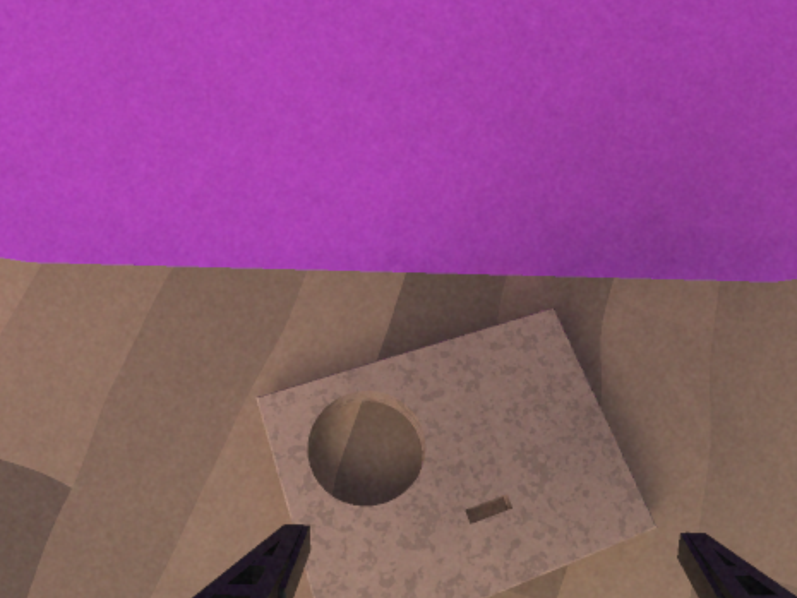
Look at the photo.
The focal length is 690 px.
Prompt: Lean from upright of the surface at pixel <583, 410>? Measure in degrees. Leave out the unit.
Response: 90

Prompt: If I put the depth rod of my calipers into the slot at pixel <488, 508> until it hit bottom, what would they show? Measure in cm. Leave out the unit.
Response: 0.5

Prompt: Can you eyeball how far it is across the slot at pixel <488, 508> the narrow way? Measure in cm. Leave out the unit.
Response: 0.4

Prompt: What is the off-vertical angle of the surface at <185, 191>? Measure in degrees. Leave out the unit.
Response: 0

